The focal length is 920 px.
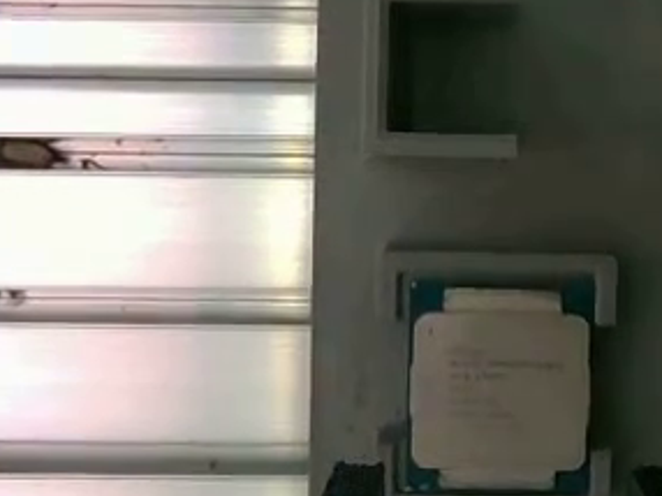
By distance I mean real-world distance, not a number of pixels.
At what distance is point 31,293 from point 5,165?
0.03 meters

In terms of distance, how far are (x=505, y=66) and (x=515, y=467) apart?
99 millimetres

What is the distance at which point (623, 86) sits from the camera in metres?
0.22

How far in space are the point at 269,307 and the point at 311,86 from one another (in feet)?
0.19

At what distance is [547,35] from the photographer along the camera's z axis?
22.3cm

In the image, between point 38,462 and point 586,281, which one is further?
point 38,462

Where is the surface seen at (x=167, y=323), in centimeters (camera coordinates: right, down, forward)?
(-4.2, 1.9, 25.1)

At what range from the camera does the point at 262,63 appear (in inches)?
9.39

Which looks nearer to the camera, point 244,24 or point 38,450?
point 244,24

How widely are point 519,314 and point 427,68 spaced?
0.07 metres

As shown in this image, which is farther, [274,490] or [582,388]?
[274,490]

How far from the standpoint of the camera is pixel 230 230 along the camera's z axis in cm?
24.5

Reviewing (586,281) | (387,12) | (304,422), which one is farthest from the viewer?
(304,422)

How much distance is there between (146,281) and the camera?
24.9 cm

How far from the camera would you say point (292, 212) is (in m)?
0.24

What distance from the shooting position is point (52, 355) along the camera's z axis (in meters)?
0.26

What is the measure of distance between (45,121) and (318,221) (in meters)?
0.08

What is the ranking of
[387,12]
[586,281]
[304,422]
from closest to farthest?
1. [387,12]
2. [586,281]
3. [304,422]

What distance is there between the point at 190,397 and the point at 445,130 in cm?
9.7

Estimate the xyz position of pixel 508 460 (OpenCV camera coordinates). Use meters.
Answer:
(0.043, 0.051, 0.224)

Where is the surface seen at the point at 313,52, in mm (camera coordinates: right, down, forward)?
(-4, -51, 237)

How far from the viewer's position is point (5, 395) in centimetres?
25.7

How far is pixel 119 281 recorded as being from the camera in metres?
0.25
